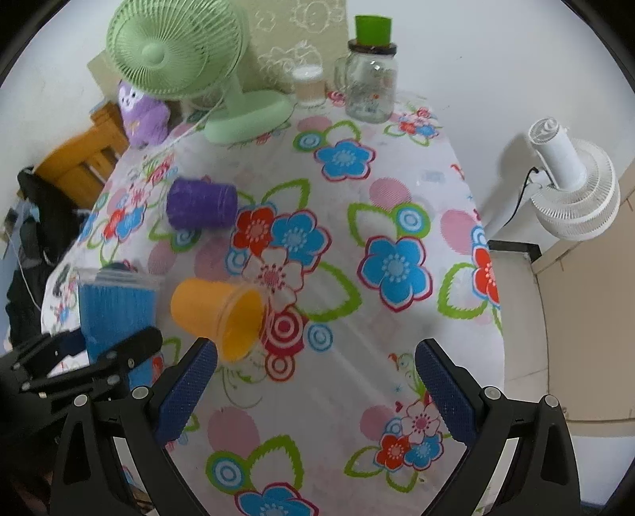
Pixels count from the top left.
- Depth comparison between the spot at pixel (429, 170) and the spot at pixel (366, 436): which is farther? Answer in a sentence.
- It's the spot at pixel (429, 170).
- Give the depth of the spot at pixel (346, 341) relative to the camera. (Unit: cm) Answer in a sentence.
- The depth is 22.3 cm.
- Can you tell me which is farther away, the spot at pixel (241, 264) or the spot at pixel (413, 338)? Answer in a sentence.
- The spot at pixel (241, 264), it's more distant.
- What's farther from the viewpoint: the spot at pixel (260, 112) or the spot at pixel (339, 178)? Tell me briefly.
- the spot at pixel (260, 112)
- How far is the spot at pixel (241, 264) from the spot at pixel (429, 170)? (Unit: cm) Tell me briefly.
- Just about 28.0 cm.
